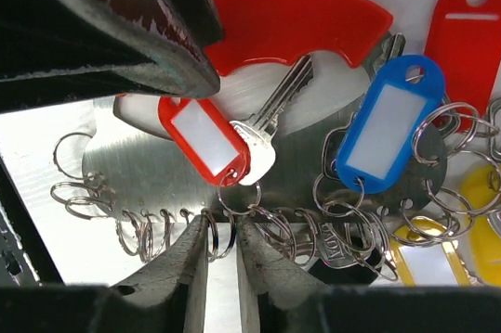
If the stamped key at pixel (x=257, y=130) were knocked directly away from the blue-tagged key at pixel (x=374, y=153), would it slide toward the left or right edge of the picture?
left

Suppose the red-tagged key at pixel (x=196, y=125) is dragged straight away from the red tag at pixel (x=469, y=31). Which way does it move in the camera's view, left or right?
left

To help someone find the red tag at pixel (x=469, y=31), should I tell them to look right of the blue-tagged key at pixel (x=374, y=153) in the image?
yes

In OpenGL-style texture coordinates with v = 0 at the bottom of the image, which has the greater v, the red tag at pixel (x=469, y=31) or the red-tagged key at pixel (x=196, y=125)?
the red tag

